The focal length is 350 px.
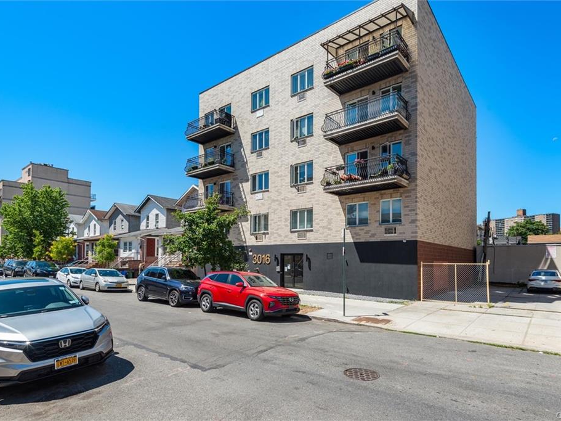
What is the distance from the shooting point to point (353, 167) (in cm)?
1949

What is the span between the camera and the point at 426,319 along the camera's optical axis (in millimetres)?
11950

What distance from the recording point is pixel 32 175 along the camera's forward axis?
72.0 m

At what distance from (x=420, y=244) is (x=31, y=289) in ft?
51.9

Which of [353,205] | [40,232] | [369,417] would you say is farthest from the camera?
[40,232]

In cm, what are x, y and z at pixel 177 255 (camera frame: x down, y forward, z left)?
(361, 2829, 825)

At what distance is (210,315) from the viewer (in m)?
12.7

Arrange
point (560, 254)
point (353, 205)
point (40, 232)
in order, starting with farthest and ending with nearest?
point (40, 232) > point (560, 254) > point (353, 205)

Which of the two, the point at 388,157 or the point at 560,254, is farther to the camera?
the point at 560,254

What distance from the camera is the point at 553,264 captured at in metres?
25.8

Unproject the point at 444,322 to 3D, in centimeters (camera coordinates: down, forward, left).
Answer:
(371, 1149, -549)

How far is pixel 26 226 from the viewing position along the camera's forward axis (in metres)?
45.7

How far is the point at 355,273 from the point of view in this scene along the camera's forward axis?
61.9 ft

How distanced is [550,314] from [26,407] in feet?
51.1

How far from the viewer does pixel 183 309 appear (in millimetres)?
14249

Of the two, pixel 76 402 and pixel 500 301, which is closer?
pixel 76 402

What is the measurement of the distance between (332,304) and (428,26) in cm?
1637

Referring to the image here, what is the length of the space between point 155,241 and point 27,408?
32.7 metres

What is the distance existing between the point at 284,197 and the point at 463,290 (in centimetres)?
1253

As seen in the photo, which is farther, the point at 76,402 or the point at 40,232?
the point at 40,232

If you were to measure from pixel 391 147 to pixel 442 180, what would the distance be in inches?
193

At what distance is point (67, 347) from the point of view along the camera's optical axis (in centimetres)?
554

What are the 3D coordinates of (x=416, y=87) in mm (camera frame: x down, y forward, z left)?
(-6319, 17729, -6992)
